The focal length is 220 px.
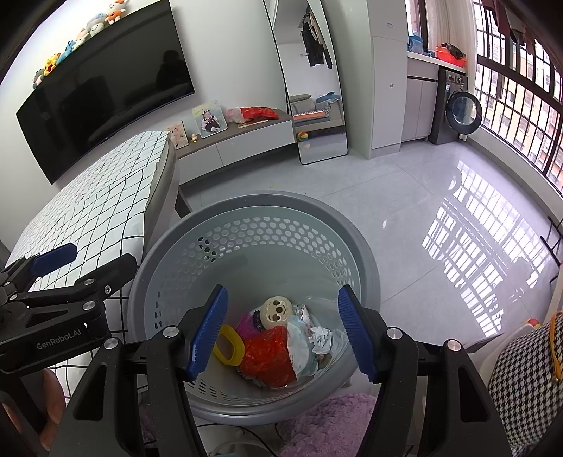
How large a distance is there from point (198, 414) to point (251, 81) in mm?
1642

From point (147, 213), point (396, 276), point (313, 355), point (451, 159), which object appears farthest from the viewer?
point (451, 159)

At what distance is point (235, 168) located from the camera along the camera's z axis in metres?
1.631

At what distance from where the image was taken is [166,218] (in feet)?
1.003

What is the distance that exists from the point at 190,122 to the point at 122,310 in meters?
1.481

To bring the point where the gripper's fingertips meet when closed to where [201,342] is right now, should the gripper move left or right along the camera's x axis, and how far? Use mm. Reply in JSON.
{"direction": "left", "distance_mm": 32}

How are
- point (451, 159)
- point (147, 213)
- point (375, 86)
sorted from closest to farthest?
point (147, 213), point (375, 86), point (451, 159)

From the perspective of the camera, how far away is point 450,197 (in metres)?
1.159

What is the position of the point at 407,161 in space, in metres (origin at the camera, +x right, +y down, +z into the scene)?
(1.000, -0.628, 1.449)

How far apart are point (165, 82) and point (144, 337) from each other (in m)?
1.476

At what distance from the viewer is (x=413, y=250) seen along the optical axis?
963 millimetres

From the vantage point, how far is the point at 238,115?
1.279 m

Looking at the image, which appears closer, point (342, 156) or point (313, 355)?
point (313, 355)

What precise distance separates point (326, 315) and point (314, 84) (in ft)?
4.857

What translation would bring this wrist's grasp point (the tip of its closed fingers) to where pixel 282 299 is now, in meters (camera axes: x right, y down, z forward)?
(-0.001, 0.080, 0.283)

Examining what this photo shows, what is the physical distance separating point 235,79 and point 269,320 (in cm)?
148.5

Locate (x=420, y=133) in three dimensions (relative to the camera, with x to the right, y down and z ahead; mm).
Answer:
(1278, -991, 1531)

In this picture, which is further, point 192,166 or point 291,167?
point 291,167

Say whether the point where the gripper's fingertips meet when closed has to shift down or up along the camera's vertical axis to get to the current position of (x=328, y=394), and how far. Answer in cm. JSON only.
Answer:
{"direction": "down", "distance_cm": 7.0}

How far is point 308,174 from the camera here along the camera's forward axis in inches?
57.68

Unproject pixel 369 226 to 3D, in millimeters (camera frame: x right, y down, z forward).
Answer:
(462, -69, 1094)

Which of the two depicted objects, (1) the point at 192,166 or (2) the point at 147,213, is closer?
(2) the point at 147,213

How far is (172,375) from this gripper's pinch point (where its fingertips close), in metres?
0.086

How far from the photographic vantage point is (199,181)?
158.5 cm

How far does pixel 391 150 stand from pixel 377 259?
108.5 cm

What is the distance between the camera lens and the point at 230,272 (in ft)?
1.152

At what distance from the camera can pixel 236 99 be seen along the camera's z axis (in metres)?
1.266
